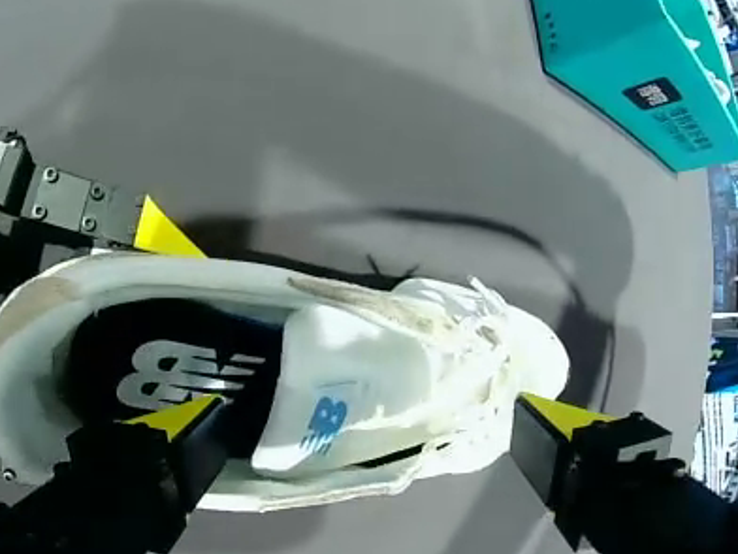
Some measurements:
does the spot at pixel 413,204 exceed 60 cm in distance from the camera No
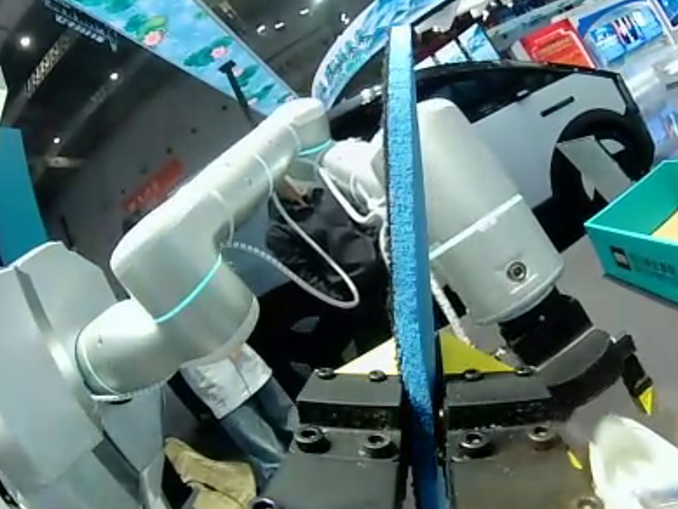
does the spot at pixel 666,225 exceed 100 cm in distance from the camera No
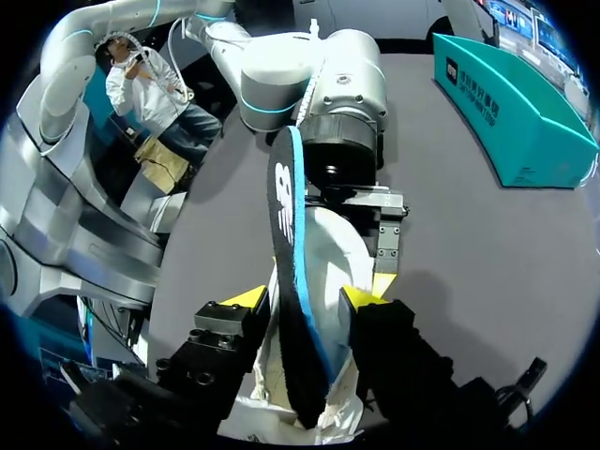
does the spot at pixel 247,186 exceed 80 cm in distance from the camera No
